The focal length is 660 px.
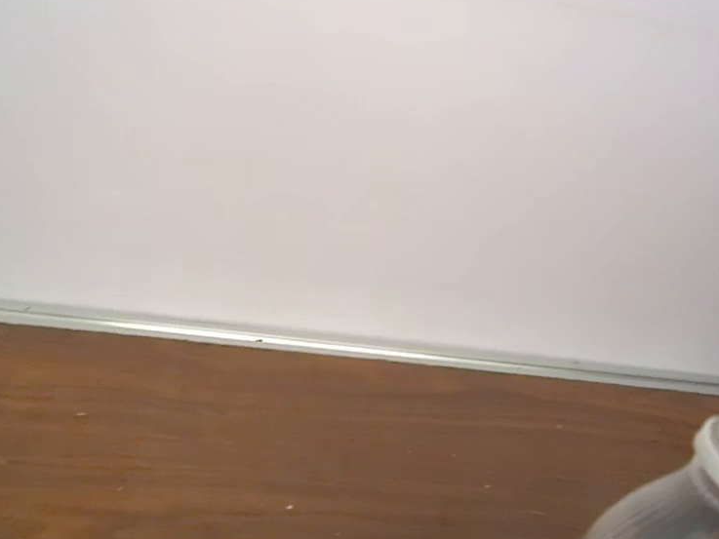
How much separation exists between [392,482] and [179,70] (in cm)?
32.0

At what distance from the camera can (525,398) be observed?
0.593 meters

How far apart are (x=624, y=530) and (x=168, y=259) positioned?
0.431 metres

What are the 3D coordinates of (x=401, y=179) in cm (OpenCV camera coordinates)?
(3.0, -6.6, 54.6)

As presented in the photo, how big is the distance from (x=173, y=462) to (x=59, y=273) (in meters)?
0.209

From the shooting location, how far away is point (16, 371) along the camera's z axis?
46.2 cm

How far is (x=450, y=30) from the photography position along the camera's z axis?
493mm

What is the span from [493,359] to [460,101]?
0.232 metres

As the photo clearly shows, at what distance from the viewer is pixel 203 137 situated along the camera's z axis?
50.4 centimetres

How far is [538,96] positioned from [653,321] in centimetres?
25.0

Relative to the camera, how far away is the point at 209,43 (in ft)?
1.545

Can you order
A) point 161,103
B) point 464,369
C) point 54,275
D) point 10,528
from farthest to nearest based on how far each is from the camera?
1. point 464,369
2. point 54,275
3. point 161,103
4. point 10,528

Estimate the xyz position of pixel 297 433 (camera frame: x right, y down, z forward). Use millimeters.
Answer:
(-49, 116, 483)

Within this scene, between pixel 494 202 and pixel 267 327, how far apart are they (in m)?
0.220

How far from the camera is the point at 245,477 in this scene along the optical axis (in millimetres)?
437

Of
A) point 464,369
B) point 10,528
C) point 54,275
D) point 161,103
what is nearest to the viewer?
point 10,528

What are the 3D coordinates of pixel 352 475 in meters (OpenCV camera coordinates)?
(-0.008, 0.137, 0.463)

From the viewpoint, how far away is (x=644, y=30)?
0.515 metres

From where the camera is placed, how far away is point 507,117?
0.533 m

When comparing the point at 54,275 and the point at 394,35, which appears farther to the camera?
the point at 54,275

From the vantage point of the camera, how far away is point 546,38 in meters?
0.508

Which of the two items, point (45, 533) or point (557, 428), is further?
point (557, 428)

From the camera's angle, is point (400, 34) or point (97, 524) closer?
point (97, 524)
